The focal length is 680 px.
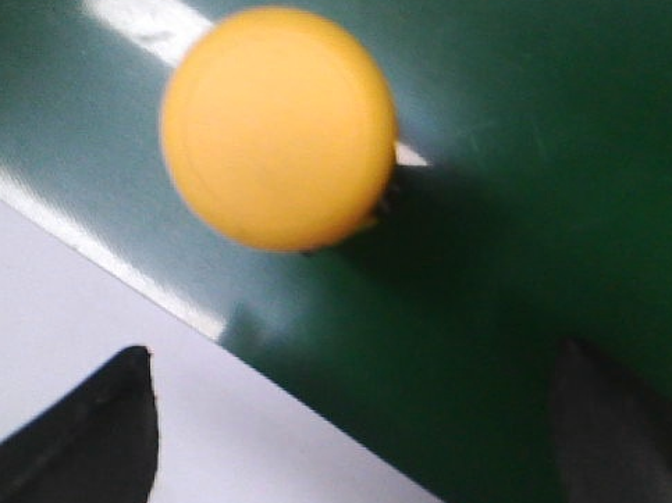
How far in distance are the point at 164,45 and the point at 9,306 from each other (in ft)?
0.441

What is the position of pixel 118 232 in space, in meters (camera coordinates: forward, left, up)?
(0.187, 0.059, 0.005)

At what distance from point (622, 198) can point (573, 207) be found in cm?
1.3

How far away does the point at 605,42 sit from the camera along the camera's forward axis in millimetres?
174

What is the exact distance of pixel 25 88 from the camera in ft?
0.609

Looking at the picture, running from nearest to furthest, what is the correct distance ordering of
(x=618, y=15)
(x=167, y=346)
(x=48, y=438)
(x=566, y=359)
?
(x=48, y=438), (x=566, y=359), (x=618, y=15), (x=167, y=346)

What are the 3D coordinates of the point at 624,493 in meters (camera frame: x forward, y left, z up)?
(0.091, -0.038, -0.031)

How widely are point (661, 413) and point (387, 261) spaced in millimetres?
100

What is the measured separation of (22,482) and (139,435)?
0.031 metres

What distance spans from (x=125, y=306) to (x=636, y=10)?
19.8 cm

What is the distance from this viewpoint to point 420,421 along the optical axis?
0.612ft

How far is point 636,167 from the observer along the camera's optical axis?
0.580ft

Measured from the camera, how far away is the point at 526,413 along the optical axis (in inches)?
7.26

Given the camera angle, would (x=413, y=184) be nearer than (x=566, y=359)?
No

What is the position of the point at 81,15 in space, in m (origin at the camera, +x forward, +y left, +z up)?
(0.183, 0.068, 0.063)

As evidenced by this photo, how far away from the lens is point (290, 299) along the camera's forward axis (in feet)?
0.611

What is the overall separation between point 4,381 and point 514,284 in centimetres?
19.5

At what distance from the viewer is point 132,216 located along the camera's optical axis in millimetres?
187

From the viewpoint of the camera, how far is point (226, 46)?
0.086 m

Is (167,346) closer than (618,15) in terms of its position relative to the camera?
No

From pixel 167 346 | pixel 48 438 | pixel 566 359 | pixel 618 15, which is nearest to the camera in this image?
pixel 48 438

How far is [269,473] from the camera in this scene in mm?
263

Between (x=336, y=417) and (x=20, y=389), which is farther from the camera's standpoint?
(x=20, y=389)
